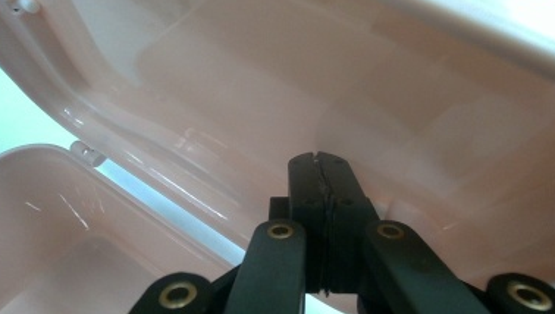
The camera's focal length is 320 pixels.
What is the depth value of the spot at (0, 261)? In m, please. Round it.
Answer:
Its depth is about 0.23 meters.
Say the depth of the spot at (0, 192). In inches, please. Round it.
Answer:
Estimated at 8 inches.
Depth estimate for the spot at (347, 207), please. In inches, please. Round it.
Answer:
Somewhere near 3 inches.
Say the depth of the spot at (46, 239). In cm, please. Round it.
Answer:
I'd estimate 25 centimeters.
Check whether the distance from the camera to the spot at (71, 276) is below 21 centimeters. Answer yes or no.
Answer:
no
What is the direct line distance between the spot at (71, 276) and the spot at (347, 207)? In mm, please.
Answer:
It's about 285 millimeters.
